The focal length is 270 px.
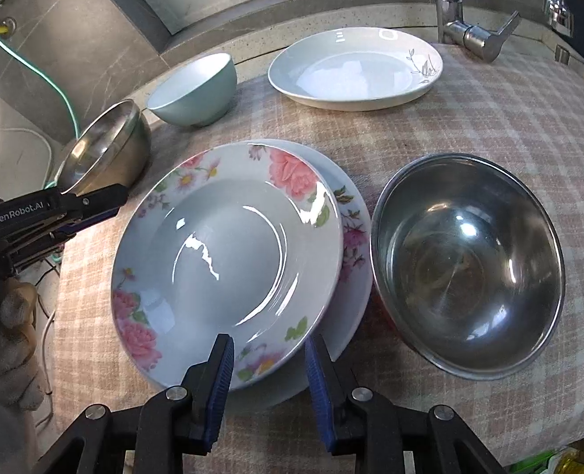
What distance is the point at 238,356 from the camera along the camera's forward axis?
0.14 metres

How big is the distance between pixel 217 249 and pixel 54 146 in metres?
0.62

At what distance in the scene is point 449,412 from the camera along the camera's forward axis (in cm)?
6.1

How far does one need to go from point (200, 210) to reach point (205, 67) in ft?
0.67

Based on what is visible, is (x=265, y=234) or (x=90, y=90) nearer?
(x=265, y=234)

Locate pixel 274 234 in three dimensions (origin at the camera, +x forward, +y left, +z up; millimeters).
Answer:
(191, 12, 2)

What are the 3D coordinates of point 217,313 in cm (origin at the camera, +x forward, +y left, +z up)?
(17.9, 5.1, -5.2)

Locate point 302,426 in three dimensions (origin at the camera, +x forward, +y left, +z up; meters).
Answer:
(0.143, -0.009, -0.118)

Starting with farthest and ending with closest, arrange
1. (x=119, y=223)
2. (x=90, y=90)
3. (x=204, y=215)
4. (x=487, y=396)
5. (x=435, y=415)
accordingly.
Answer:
(x=90, y=90) → (x=119, y=223) → (x=204, y=215) → (x=487, y=396) → (x=435, y=415)

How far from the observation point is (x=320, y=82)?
0.27 metres

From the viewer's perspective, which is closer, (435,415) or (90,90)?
(435,415)

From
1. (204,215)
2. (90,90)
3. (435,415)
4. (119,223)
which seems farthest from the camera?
(90,90)

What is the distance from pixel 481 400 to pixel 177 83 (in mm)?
430

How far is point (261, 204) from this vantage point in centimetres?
20.2

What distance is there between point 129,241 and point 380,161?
213mm

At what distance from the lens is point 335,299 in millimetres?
146

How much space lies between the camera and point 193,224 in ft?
0.72

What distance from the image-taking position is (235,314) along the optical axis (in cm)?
17.5

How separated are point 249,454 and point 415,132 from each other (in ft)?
0.91

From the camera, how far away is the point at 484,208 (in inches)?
5.05

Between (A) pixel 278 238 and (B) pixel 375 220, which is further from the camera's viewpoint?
(A) pixel 278 238

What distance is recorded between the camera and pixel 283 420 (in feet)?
0.48

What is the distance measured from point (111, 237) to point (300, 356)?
0.847 feet
